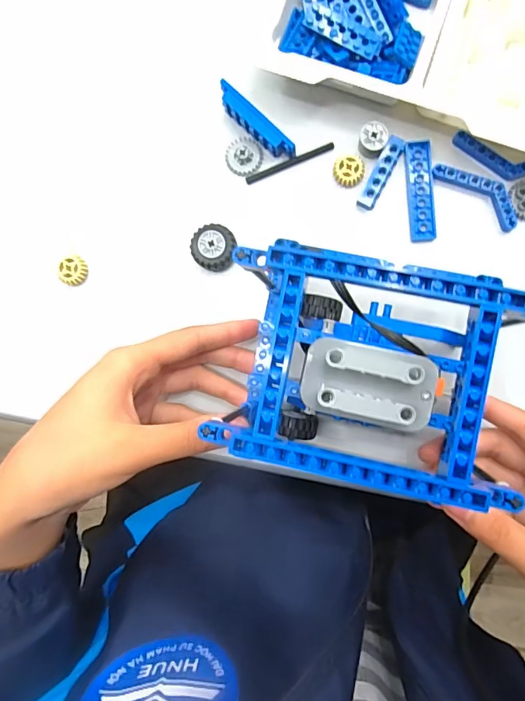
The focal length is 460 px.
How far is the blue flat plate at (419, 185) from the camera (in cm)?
29.7
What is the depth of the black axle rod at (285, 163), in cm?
30.3
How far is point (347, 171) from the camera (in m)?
0.295
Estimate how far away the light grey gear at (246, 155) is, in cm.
30.4
